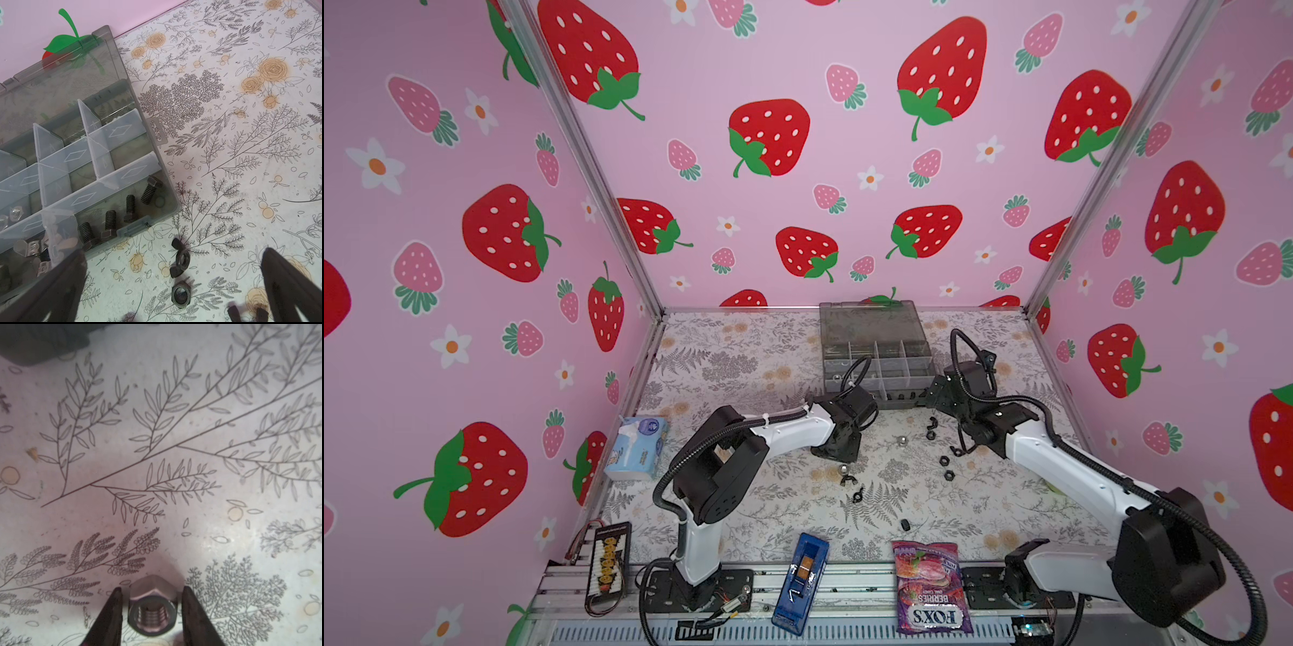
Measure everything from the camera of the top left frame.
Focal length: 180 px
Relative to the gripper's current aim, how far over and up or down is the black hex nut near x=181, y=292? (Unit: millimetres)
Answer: Right: 10 millimetres, down: 131 millimetres.
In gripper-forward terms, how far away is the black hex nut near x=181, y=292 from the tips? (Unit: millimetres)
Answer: 55 millimetres.
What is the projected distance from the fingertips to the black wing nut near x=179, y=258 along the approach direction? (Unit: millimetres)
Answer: 71 millimetres.
